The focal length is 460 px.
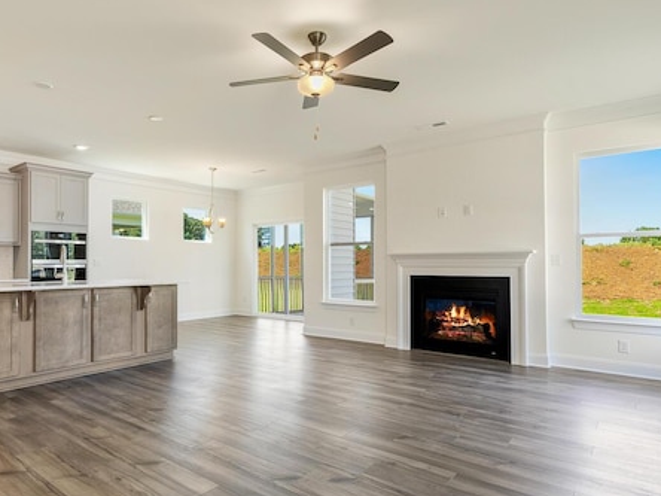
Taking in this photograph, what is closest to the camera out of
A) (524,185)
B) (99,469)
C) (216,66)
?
(99,469)

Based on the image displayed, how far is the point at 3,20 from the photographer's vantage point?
2938 mm

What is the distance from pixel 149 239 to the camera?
334 inches

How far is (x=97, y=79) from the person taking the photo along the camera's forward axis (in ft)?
13.0

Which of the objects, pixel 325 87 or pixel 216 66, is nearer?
pixel 325 87

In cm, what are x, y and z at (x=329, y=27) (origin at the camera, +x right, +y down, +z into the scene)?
(-2, -156, 331)

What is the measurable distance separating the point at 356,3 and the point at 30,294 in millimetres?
3738

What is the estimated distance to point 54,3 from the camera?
280cm

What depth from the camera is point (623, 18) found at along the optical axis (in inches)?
135

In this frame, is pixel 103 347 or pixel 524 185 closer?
pixel 103 347

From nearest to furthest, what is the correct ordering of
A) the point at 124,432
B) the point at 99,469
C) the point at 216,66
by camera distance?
the point at 99,469
the point at 124,432
the point at 216,66

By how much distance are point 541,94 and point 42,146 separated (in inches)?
246

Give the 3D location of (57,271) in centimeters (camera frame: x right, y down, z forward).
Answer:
(-415, 36, 644)

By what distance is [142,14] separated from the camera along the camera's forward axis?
3001 millimetres

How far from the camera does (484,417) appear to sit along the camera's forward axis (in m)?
3.57

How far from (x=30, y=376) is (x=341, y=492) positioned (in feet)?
11.0

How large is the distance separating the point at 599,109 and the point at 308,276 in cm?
437

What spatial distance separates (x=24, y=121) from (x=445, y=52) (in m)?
4.62

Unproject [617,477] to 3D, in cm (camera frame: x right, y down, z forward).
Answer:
(154, 126, 266)

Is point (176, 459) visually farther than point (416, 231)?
No

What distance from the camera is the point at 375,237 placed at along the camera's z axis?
22.8 feet

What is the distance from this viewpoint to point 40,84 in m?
3.98

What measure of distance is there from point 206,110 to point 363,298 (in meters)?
3.72
